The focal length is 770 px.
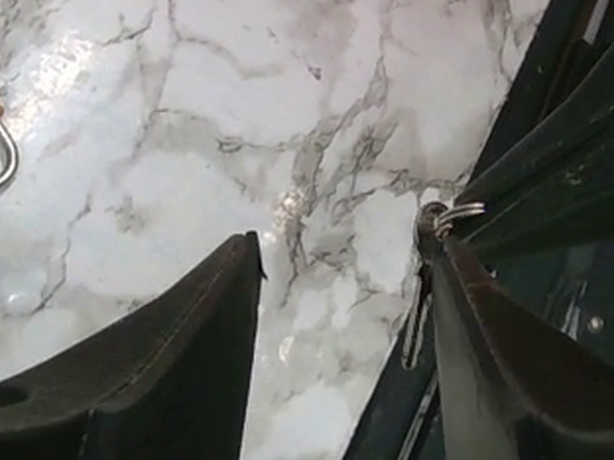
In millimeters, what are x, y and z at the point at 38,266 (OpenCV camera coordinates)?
(-107, 14, 321)

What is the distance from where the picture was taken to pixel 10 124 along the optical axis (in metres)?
0.329

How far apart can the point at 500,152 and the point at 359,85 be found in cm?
10.2

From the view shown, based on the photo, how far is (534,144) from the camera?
0.458ft

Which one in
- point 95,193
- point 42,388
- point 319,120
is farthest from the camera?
point 319,120

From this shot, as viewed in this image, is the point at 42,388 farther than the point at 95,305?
No

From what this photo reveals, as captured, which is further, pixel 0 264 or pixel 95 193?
pixel 95 193

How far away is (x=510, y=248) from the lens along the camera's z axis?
0.502 feet

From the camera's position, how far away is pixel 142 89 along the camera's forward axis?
36.0 centimetres

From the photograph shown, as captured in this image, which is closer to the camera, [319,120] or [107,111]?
[107,111]

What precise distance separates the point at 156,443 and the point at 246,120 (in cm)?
30.8

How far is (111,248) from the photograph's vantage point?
0.336 meters

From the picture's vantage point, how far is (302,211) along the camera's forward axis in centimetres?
38.3

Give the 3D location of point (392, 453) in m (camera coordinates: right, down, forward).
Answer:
(0.042, 0.106, 0.377)

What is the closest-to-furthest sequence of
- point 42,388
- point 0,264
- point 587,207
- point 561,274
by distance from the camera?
point 42,388, point 587,207, point 0,264, point 561,274

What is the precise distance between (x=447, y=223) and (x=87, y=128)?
23.0cm

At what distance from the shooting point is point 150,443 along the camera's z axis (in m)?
0.081

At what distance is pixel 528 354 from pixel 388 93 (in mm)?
352

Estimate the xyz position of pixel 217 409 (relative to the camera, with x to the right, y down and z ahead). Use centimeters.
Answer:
(-1.2, 2.5, 11.2)

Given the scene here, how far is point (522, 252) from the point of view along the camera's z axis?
155 millimetres

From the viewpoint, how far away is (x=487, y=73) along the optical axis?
1.537 feet

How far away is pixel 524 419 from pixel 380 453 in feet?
1.052

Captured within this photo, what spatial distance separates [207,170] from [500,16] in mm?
240
